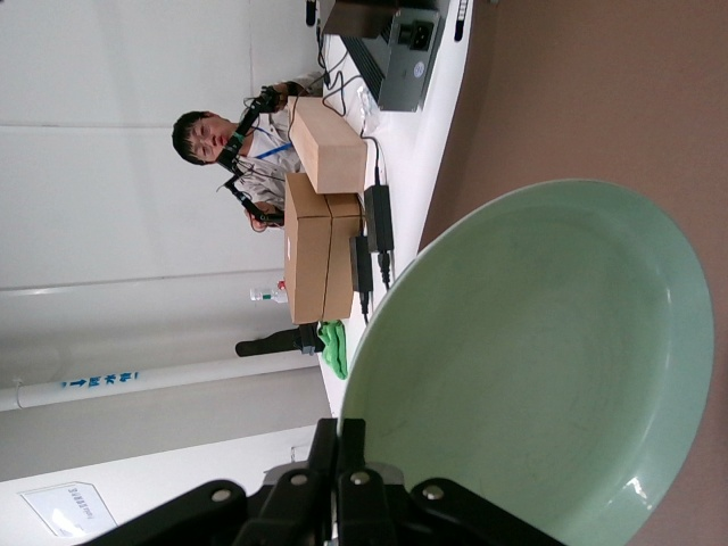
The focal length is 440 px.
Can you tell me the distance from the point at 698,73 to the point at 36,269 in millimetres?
2585

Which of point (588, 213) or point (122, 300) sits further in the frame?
point (122, 300)

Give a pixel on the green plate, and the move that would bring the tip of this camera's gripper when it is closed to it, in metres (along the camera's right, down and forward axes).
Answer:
(546, 364), offset (0.086, -0.026, 0.020)

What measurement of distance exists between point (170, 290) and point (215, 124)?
103.3cm

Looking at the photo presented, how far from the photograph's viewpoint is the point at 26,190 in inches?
74.43

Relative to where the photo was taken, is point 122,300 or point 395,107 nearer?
point 395,107

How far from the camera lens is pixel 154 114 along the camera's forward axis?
1.846 metres

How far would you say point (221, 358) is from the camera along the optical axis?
2762 mm

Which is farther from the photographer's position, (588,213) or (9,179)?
(9,179)

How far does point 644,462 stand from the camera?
0.201 metres

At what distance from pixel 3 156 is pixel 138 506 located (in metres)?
1.887

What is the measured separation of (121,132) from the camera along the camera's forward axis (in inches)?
72.98

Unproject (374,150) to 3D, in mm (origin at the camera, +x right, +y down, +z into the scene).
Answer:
(12, -217, 752)

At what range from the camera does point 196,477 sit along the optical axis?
240.8cm

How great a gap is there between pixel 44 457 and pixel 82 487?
237mm

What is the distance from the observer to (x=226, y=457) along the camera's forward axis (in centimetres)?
238.4

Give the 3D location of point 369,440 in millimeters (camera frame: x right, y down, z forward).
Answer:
(1, 58, 157)

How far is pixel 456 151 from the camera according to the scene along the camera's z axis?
1.562 ft
